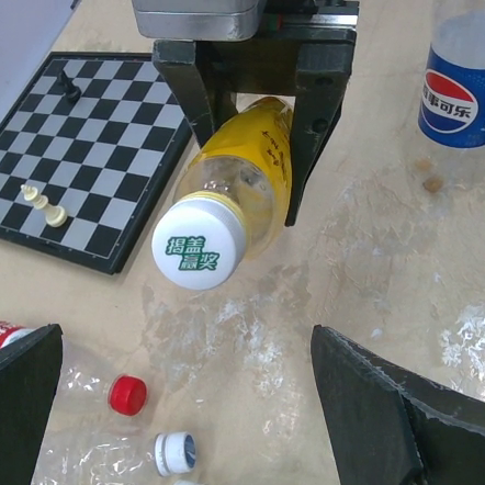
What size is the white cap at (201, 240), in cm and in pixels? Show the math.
True size ≈ 3.2 cm
Edges: (166, 276), (231, 210)
Size in the image = √((231 - 166)² + (276 - 210)²) = 93 px
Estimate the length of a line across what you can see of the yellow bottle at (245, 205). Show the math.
True size ≈ 4.9 cm
Edges: (191, 161), (279, 232)
Size in the image = √((279 - 191)² + (232 - 161)²) = 113 px
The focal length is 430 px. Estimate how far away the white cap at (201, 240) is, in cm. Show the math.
Distance = focal length × true size / size in the image = 430 × 3.2 / 93 = 14.8 cm
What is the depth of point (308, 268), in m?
0.399
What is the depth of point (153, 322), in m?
0.426
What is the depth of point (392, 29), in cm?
49.9
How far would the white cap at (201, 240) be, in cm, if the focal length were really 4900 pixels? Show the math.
Distance = focal length × true size / size in the image = 4900 × 3.2 / 93 = 168.6 cm
